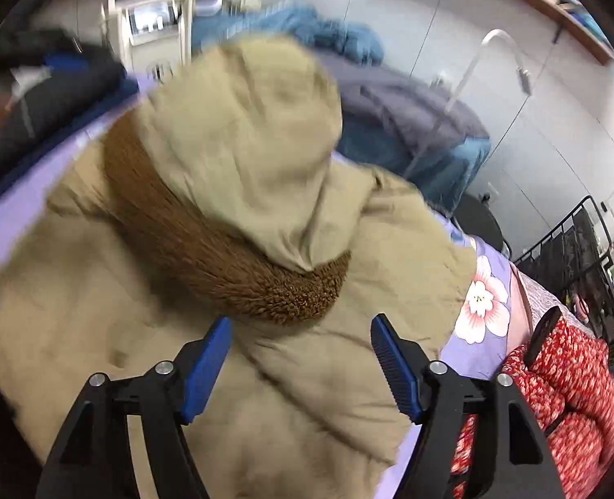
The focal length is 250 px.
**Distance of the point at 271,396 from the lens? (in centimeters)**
19.1 centimeters

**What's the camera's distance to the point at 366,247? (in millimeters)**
239 millimeters

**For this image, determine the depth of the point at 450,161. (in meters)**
0.608 meters

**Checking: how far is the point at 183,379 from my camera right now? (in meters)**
0.066 meters

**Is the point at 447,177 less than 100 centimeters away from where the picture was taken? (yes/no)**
yes

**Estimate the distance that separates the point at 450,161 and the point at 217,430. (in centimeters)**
78.5 centimeters

